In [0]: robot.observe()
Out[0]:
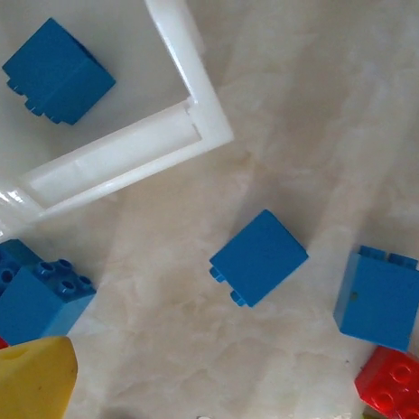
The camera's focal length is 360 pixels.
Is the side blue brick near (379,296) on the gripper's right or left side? right
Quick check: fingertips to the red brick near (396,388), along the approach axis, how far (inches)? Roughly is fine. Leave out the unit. 2
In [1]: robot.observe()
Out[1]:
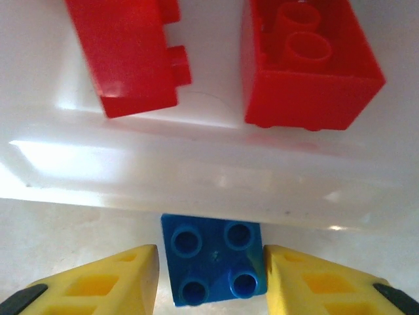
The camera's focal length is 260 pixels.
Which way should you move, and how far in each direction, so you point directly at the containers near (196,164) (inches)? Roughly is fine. 0 left / 2 up
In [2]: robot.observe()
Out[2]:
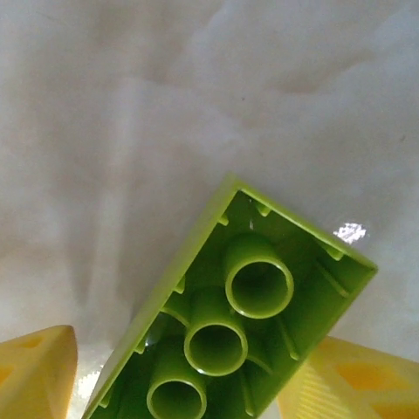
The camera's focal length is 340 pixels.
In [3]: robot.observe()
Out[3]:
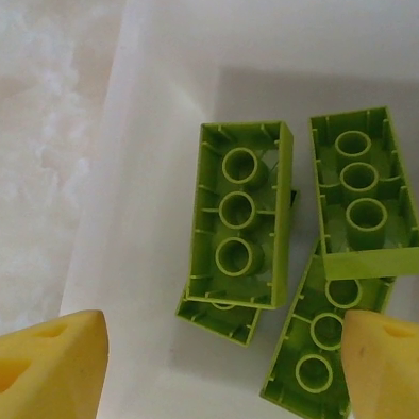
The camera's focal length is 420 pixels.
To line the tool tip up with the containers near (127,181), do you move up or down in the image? up
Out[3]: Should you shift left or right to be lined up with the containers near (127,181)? left
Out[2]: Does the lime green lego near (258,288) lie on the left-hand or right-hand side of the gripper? right
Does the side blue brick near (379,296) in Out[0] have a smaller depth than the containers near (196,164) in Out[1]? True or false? False.
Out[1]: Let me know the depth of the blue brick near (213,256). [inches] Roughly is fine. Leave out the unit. 3
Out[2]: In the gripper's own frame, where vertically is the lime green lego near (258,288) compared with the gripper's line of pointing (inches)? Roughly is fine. 1 up
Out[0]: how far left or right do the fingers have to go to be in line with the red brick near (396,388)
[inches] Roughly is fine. 3 right
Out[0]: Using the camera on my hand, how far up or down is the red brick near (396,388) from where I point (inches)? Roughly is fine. 3 down
